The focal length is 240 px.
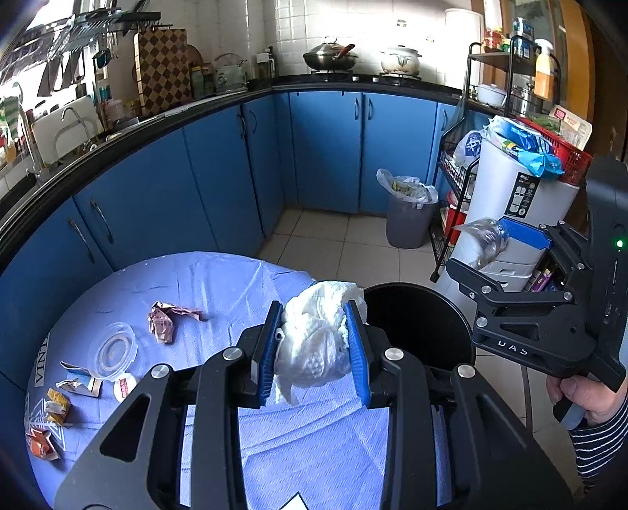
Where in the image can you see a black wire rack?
(506,75)

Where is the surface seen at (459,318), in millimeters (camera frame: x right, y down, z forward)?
(229, 103, 319)

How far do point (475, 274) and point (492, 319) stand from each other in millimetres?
43

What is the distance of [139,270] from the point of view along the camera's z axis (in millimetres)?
319

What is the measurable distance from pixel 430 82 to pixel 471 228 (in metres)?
1.640

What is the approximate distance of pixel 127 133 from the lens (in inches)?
15.56

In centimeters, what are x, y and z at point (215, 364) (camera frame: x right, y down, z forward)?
(-3.2, 3.6, 6.8)

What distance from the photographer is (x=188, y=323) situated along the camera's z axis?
253 mm

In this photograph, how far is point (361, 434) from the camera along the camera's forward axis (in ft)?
0.537

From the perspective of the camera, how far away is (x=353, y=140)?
1.137 metres

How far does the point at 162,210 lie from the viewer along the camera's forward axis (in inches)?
21.33

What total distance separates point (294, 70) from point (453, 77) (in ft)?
3.610

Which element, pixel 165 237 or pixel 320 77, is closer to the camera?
pixel 165 237

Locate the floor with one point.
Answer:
[353,243]

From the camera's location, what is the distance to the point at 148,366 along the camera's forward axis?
0.675ft

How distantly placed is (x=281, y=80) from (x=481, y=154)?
4.696ft

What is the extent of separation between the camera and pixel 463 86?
2.460ft

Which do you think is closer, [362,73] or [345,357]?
[345,357]

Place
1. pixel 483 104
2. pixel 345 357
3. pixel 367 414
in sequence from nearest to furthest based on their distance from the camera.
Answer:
pixel 345 357 → pixel 367 414 → pixel 483 104
